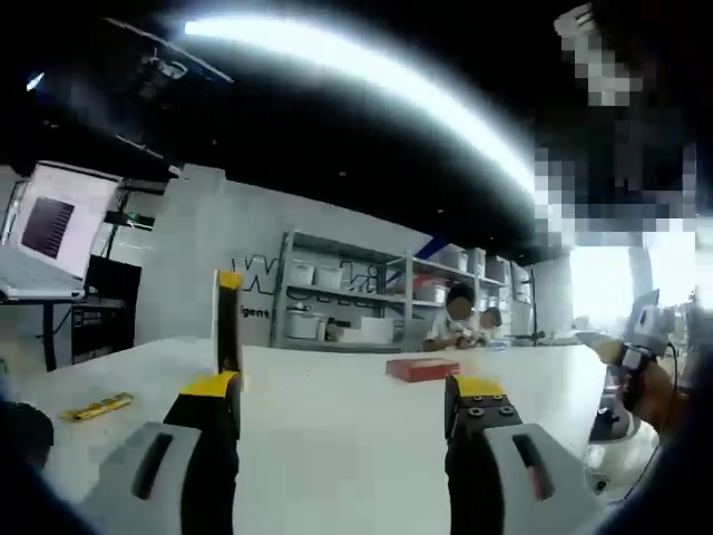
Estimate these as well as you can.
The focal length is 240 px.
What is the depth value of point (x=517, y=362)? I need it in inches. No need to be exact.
35
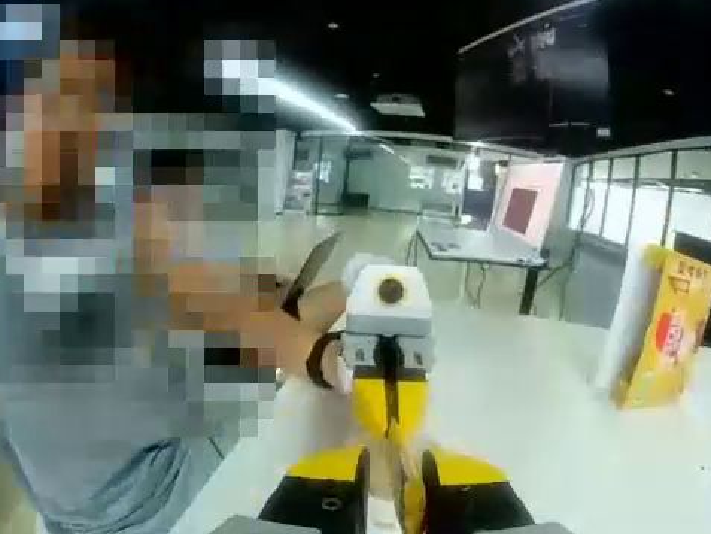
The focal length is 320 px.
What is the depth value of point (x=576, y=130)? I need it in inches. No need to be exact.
19
